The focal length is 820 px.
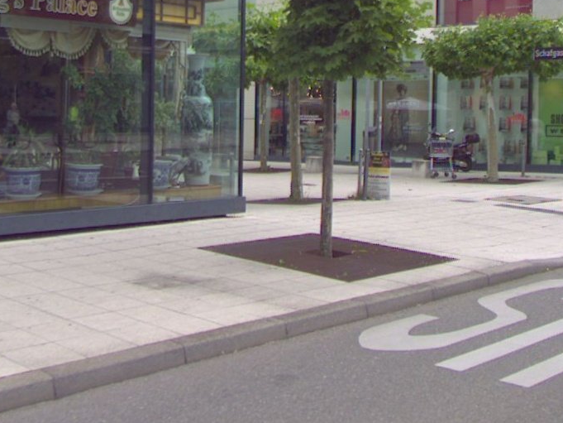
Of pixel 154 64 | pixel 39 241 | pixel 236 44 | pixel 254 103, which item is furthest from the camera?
pixel 254 103

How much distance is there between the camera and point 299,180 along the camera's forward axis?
21.1 meters

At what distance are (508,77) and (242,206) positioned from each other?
11.4 metres

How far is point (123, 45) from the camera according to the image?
10421mm

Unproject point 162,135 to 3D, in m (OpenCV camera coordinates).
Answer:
(-1.77, -1.07, 12.02)

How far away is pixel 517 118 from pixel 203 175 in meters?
16.0

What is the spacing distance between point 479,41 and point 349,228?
11.2m

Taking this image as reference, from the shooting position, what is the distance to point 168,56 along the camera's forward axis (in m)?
11.1

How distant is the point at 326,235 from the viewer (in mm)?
8937

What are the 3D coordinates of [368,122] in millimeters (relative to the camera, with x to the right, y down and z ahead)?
(2935, -3006, 29237)

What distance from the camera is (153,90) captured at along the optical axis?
1193 centimetres

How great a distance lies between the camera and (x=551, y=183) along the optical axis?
19288 millimetres

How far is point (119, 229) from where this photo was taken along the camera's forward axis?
9.72 metres

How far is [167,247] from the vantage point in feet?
28.4

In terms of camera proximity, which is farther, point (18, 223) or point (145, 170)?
point (145, 170)

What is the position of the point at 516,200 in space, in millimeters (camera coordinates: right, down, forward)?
(3997, -223, 15132)

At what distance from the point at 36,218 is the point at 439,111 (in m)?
19.5

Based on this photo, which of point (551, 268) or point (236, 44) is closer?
point (551, 268)

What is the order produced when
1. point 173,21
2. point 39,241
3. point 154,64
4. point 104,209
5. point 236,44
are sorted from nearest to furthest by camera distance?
point 39,241 → point 104,209 → point 173,21 → point 154,64 → point 236,44

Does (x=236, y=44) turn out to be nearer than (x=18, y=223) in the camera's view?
No

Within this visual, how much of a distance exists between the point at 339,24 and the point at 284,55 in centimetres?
61

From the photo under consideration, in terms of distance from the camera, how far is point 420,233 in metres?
10.6

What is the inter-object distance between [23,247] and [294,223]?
12.3ft
